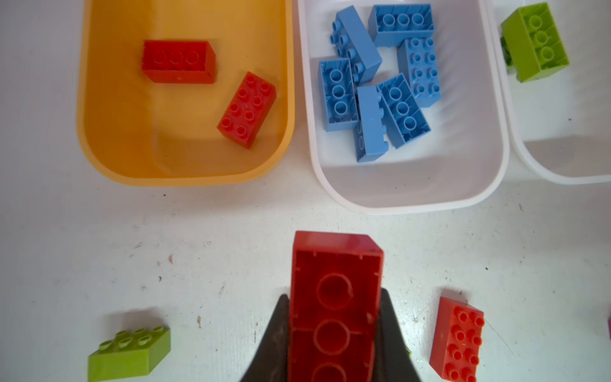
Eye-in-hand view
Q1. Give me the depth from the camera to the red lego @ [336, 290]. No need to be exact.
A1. It's roughly 8 cm from the lens.

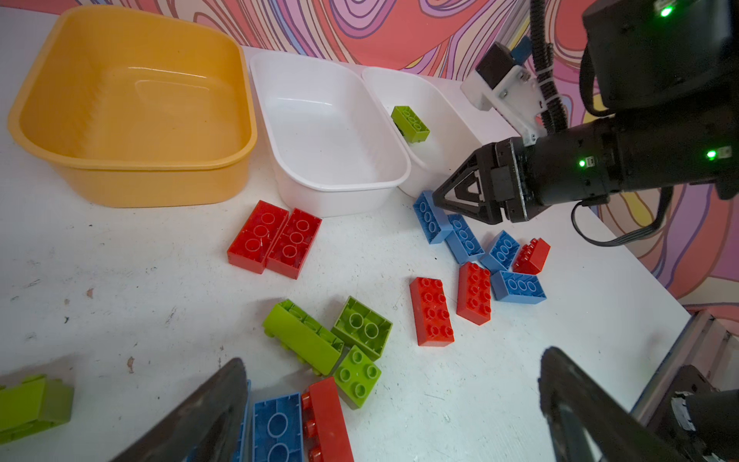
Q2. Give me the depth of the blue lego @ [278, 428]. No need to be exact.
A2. It's roughly 18 cm from the lens.

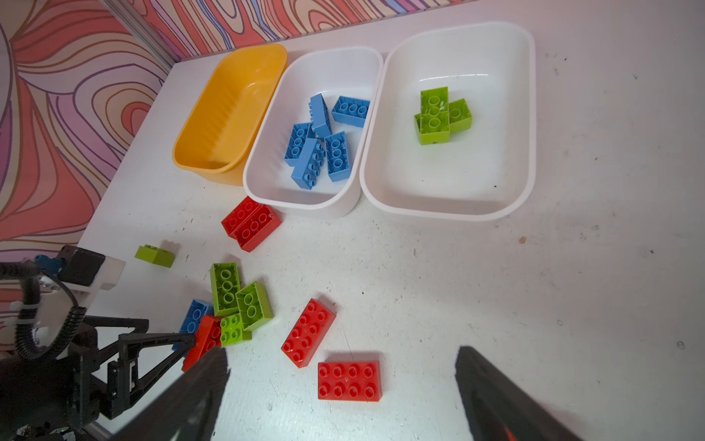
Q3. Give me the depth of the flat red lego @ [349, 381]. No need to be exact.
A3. It's roughly 25 cm from the lens.

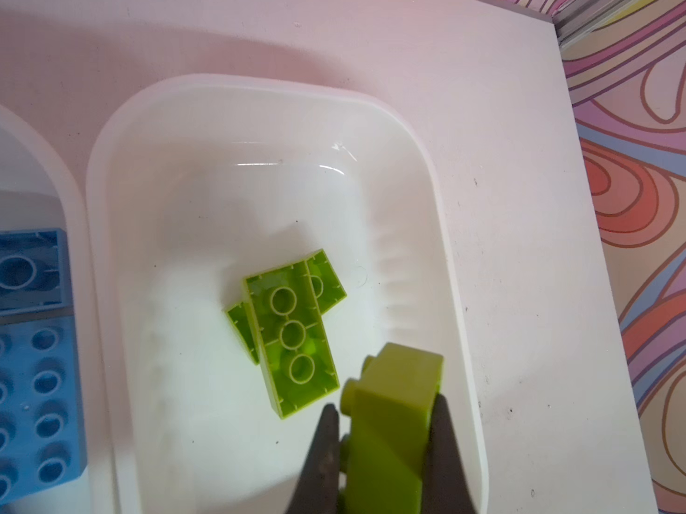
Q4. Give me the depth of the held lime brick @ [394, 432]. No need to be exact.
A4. It's roughly 8 cm from the lens.

